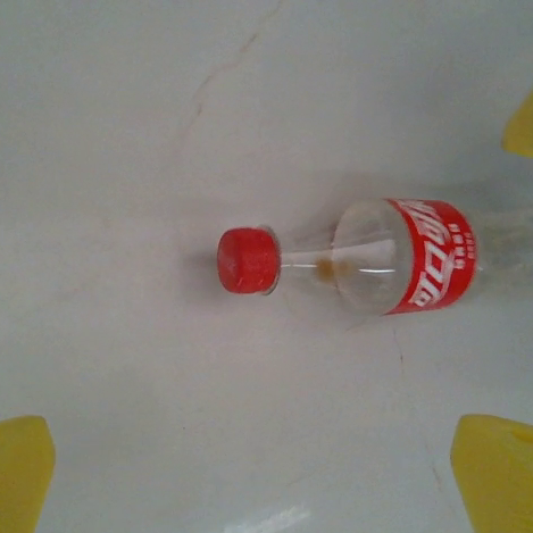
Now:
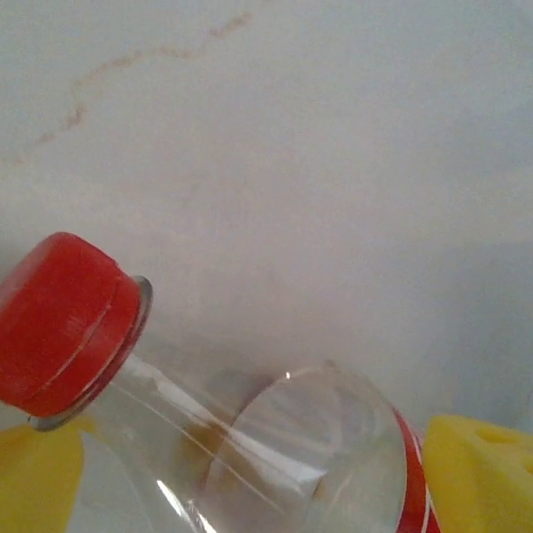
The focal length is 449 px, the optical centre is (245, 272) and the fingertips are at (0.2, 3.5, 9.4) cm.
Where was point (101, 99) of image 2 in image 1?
[207, 98]
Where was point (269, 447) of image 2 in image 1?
[356, 245]
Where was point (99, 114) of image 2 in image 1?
[208, 106]
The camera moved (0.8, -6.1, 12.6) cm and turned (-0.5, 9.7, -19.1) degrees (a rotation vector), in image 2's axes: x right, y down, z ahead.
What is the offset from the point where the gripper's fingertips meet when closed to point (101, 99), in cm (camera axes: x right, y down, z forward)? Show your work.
In image 1: (207, 98)
Lens distortion: small
Without the rotation = (207, 98) rotated by (0.5, -9.7, 19.1) degrees = (192, 75)
Disparity in x = 192 − 101 = 91 px
Pixels from centre = 192 − 245 = -53 px
Depth = (focal length × move right − pixels from centre × move ahead) / disparity = (449 × 0.8 − (-53) × 12.6) / 91 = (359.2 − (-667.8)) / 91 = 1027 / 91 = 11.3 cm
Right of the camera = (x − centre x) × depth / focal length = (101 − 245) × 11.3 / 449 = -3.6 cm
Down from the camera = (y − centre y) × depth / focal length = (99 − 272) × 11.3 / 449 = -4.4 cm
Offset = (right, down, depth) − fingertips = (-3.6, -4.4, 11.3) − (0.2, 3.5, 9.4) = (-3.8, -7.9, 1.9) cm
If I closed now, would that point be between the fingertips? no
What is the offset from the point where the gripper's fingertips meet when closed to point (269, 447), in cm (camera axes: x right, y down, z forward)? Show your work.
In image 1: (356, 245)
Lens distortion: small
Without the rotation = (356, 245) rotated by (0.5, -9.7, 19.1) degrees = (282, 266)
Disparity in y = 266 − 447 = -181 px
Pixels from centre = 266 − 272 = -6 px
Depth = (focal length × move down − pixels from centre × move ahead) / disparity = (449 × (-6.1) − (-6) × 12.6) / (-181) = (-2738.9 − (-75.6)) / (-181) = -2663.3 / (-181) = 14.7 cm
Right of the camera = (x − centre x) × depth / focal length = (269 − 245) × 14.7 / 449 = 0.8 cm
Down from the camera = (y − centre y) × depth / focal length = (447 − 272) × 14.7 / 449 = 5.7 cm
Offset = (right, down, depth) − fingertips = (0.8, 5.7, 14.7) − (0.2, 3.5, 9.4) = (0.6, 2.2, 5.3) cm
If I closed now, would that point be between the fingertips? no
